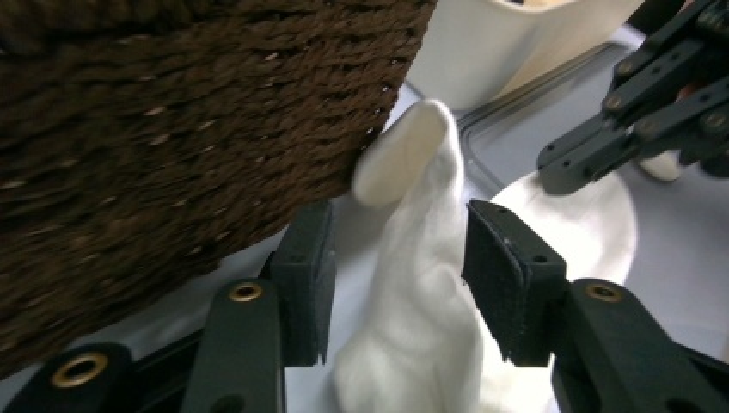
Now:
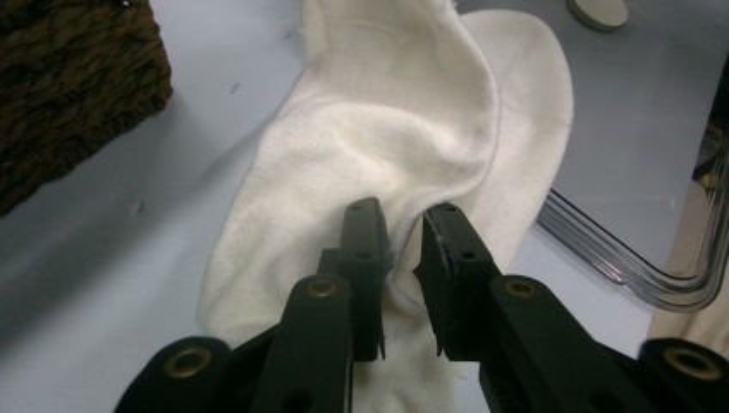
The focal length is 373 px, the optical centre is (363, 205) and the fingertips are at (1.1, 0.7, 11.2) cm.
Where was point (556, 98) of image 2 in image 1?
[623, 233]
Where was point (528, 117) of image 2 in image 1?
[601, 244]
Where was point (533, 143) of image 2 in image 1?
[603, 261]
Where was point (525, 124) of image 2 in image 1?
[598, 248]
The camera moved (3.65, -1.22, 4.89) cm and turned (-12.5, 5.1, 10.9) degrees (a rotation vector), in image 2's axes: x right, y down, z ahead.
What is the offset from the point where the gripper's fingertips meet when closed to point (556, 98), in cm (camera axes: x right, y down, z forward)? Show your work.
In image 1: (623, 233)
Lens distortion: small, but the parallax is too slight for a reliable depth
Estimated depth ~ 12.6 cm
Right of the camera = (x - centre x) * depth / focal length = (556 - 363) * 12.6 / 373 = 6.5 cm
Down from the camera = (y - centre y) * depth / focal length = (98 - 205) * 12.6 / 373 = -3.6 cm
From the fingertips = (right, down, depth) - fingertips = (6.5, -3.6, 12.6) - (1.1, 0.7, 11.2) = (5.4, -4.3, 1.4) cm
Between the fingers? no
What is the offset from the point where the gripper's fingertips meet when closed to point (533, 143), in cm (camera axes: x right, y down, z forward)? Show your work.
In image 1: (603, 261)
Lens distortion: small, but the parallax is too slight for a reliable depth
Estimated depth ~ 11.7 cm
Right of the camera = (x - centre x) * depth / focal length = (533 - 363) * 11.7 / 373 = 5.3 cm
Down from the camera = (y - centre y) * depth / focal length = (143 - 205) * 11.7 / 373 = -1.9 cm
From the fingertips = (right, down, depth) - fingertips = (5.3, -1.9, 11.7) - (1.1, 0.7, 11.2) = (4.2, -2.6, 0.5) cm
Between the fingers? no
